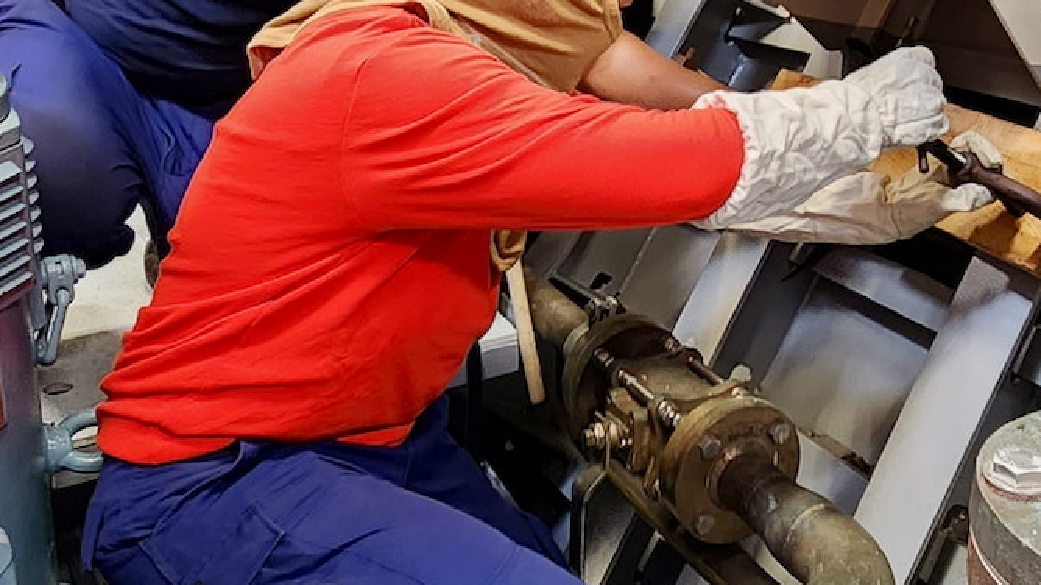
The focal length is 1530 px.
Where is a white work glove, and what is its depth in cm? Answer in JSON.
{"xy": [867, 209], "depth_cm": 133.3}
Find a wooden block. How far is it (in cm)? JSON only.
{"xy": [1026, 167], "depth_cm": 131.9}
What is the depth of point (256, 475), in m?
1.258
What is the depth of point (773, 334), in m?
1.736
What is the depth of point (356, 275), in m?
1.269
